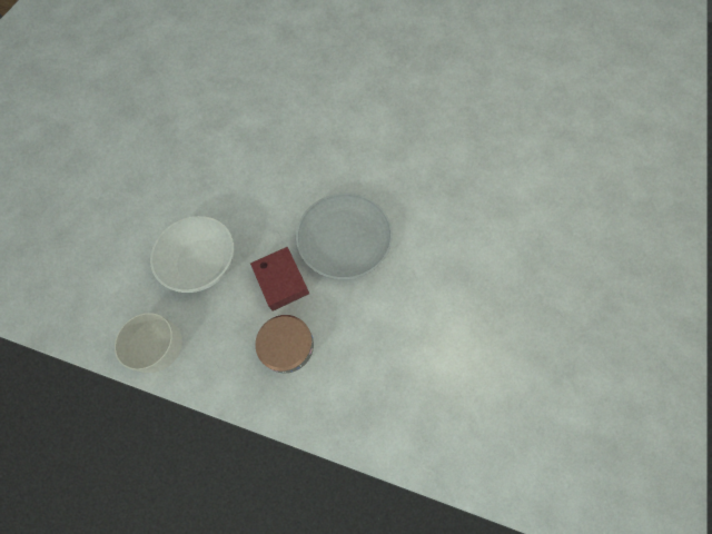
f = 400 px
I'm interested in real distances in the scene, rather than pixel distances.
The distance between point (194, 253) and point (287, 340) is 24.1 centimeters.
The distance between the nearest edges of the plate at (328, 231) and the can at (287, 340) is 8.1 centimeters.
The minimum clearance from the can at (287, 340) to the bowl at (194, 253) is 10.5 centimeters.
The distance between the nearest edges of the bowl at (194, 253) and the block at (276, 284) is 2.8 centimeters.
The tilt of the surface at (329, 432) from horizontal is 0 deg.
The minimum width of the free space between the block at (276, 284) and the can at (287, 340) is 2.0 centimeters.
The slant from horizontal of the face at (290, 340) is 0 deg.
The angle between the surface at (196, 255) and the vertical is 90 deg.
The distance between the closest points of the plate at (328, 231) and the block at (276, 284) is 1.3 centimeters.
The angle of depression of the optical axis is 67 deg.
